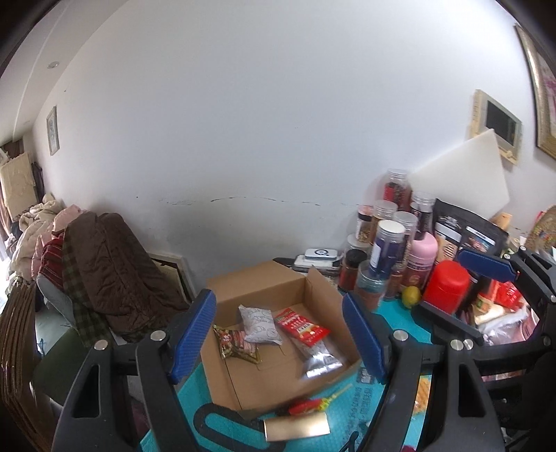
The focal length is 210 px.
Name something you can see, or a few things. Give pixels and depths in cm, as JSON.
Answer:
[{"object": "cardboard box", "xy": [263, 282], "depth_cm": 48.9}, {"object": "red-and-yellow candy", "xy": [312, 405], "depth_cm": 23.9}, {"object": "red-and-silver packet", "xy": [306, 333], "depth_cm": 39.2}, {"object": "white pouch", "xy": [260, 324], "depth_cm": 39.3}, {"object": "small dark wrapper", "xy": [234, 344], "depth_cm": 35.7}]

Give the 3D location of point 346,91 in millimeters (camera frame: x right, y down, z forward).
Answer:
(173, -356, 424)

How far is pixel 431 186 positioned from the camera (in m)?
0.443

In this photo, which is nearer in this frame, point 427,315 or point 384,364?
point 384,364

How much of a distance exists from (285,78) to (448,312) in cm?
68.9

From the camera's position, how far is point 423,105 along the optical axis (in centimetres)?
37.1

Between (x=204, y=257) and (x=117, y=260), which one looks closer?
(x=117, y=260)

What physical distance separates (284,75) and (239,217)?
0.463 m

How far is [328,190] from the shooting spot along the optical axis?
22.40 inches

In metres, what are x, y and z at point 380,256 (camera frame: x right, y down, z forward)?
(0.206, 0.042, 0.387)

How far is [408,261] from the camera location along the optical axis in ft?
1.484

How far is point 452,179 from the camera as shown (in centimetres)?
41.0

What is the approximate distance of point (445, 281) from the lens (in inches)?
13.12

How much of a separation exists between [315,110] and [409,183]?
30.6cm

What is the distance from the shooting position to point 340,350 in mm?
377

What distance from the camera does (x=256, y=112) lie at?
513mm

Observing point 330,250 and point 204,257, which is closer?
point 330,250

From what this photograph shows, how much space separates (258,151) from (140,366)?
58.9 centimetres
